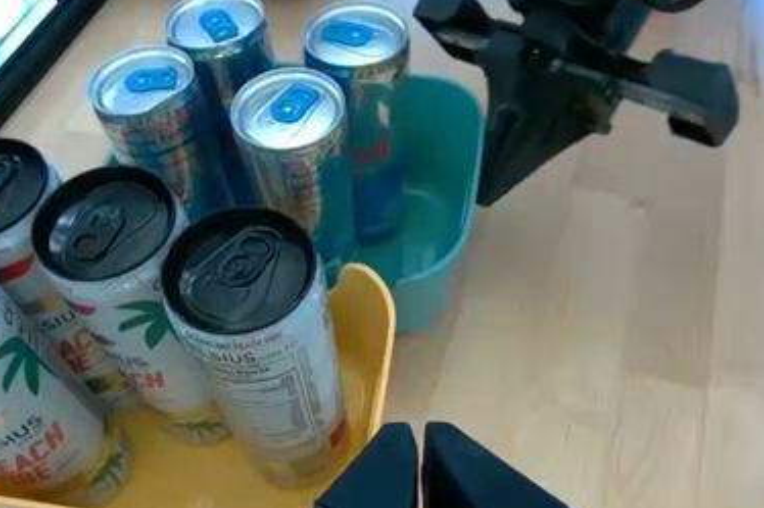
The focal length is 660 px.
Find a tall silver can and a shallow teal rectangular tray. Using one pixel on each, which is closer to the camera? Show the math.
Tall silver can: at (287, 109), depth ≈ 29.5 cm
Shallow teal rectangular tray: at (438, 109), depth ≈ 39.0 cm
Depths: 29.5 < 39.0
Closer: tall silver can
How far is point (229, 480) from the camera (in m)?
0.356
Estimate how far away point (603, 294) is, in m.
0.397
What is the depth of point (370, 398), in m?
0.327
